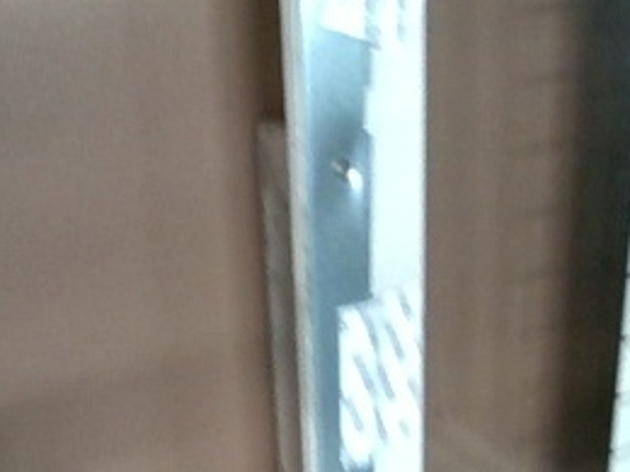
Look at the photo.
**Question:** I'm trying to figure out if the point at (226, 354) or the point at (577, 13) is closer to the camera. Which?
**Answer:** point at (226, 354)

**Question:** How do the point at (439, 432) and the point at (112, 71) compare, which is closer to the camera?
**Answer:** point at (112, 71)

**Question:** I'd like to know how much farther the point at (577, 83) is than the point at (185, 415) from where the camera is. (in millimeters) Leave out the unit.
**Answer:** 62

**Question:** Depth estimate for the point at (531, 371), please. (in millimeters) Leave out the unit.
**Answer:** 374

